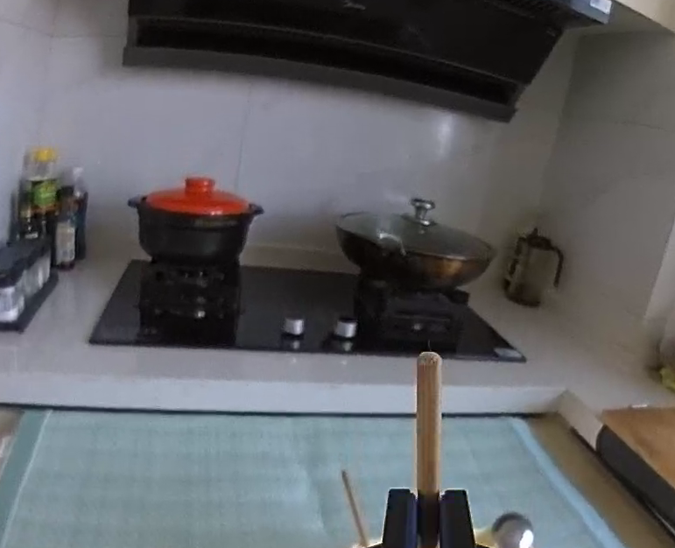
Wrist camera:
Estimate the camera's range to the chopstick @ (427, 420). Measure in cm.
13.5 centimetres

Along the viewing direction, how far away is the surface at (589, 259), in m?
1.140 metres

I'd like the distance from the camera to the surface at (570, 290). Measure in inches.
47.1 inches

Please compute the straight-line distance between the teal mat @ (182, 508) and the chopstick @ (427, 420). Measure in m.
0.502 metres

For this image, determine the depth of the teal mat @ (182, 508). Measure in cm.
54.3 centimetres

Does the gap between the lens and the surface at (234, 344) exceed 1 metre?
no

